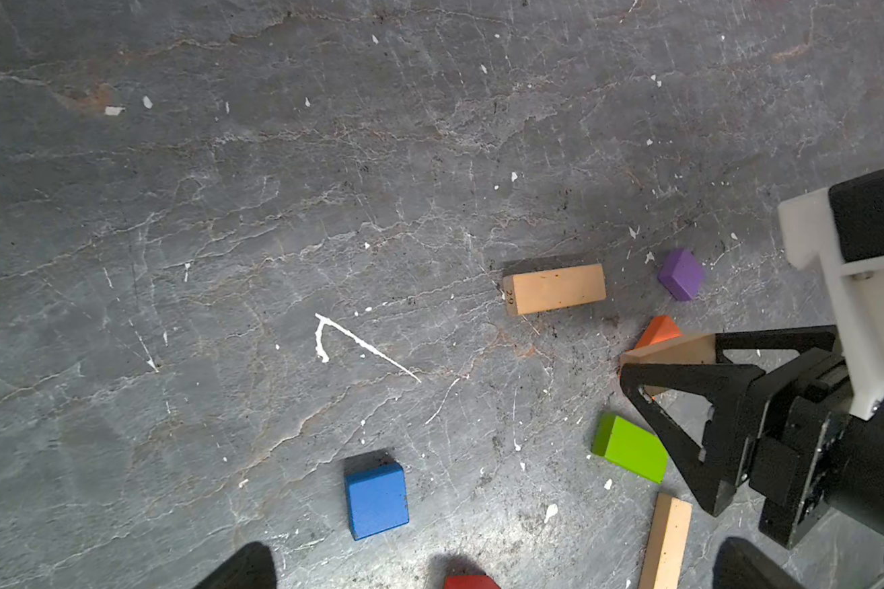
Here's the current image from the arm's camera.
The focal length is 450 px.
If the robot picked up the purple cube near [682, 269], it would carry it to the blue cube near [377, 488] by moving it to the left in the frame.
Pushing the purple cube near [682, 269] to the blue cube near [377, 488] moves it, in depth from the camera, closer
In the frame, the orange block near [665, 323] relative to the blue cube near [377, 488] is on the right.
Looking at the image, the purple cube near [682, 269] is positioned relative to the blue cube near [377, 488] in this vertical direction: up.
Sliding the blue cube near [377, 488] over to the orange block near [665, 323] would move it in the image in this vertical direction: up.
